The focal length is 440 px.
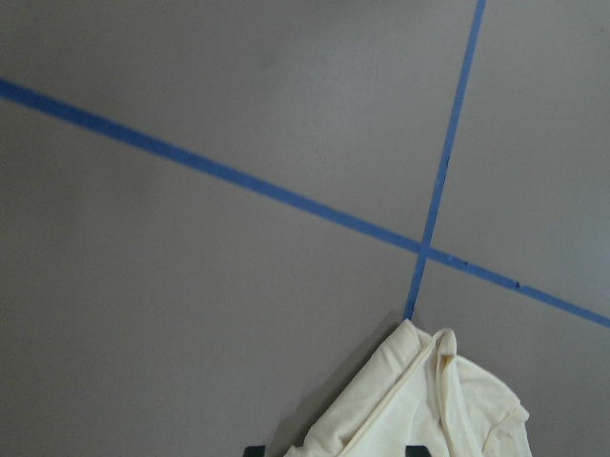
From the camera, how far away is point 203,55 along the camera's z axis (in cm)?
28.5

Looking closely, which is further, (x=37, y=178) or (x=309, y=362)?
(x=309, y=362)

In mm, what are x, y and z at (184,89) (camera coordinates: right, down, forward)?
(-76, -90, 279)

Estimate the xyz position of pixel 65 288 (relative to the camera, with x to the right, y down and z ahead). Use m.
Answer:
(-0.135, 0.032, 0.249)

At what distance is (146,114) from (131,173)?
37 mm

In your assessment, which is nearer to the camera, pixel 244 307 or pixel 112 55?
pixel 112 55

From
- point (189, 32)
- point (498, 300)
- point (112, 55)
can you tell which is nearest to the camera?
point (112, 55)

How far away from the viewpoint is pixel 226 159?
0.954ft

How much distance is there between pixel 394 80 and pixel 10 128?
270 mm

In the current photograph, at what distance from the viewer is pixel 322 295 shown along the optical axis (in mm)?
329

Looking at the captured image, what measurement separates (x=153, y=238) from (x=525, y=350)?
0.370m

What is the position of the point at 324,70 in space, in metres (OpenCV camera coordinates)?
(0.014, -0.119, 0.329)

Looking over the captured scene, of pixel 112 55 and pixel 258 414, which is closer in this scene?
pixel 112 55

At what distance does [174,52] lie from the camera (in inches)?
10.89

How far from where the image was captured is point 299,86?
0.318m

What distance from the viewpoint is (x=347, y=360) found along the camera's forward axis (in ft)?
1.115

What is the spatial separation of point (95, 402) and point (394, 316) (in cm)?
22.2

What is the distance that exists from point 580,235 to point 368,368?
0.999 feet

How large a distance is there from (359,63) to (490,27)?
16.1cm

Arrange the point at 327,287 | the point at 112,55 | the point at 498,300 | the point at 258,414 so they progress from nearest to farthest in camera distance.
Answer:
the point at 112,55 < the point at 258,414 < the point at 327,287 < the point at 498,300

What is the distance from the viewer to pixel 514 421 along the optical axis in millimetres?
426

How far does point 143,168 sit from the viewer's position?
0.875 ft

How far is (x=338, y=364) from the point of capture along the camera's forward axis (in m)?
0.336
